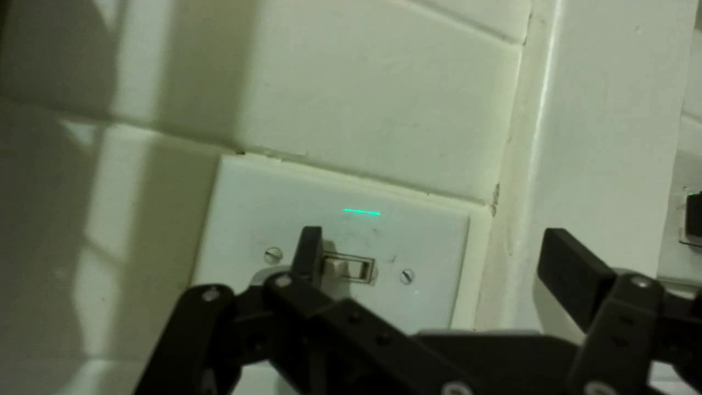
How far does the small toggle seen at x=335, y=268 lie from the point of view of this shot?
The camera is 6.6 inches from the small toggle seen at x=335, y=268.
What's the range from the camera to the surface at x=455, y=321?
Around 7.6 inches.
Which has the lower depth value, the surface at x=514, y=41 or the switch seen at x=359, y=230?
The switch seen at x=359, y=230, I think.
When you look at this photo, can you tell me which of the two, the surface at x=281, y=40 or the surface at x=37, y=170, is positioned farther away from the camera that took it?
The surface at x=281, y=40 is the more distant one.
For this image, is the camera closer to the surface at x=79, y=43 or not, when compared with the surface at x=412, y=179? Return a boolean.
True
Distance of the surface at x=223, y=176 from the lens?
About 6.0 inches from the camera.
Distance, the small toggle seen at x=335, y=268 to the switch seen at x=359, y=230?
Close to 0.7 inches.
How far is the surface at x=79, y=43 away from the surface at x=223, y=176?
Roughly 2.5 inches.
